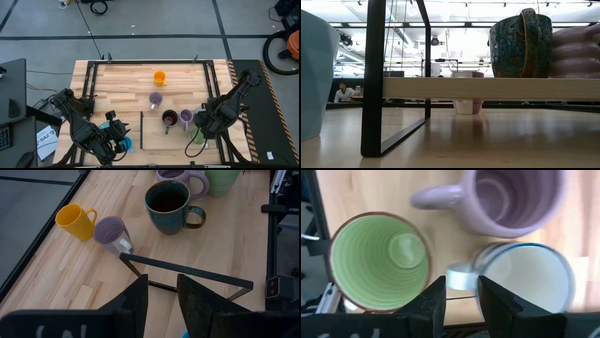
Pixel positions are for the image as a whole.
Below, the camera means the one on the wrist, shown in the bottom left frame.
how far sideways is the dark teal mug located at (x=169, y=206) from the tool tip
From here, 36 mm to the right.

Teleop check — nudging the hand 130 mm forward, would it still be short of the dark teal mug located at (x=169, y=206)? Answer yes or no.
yes

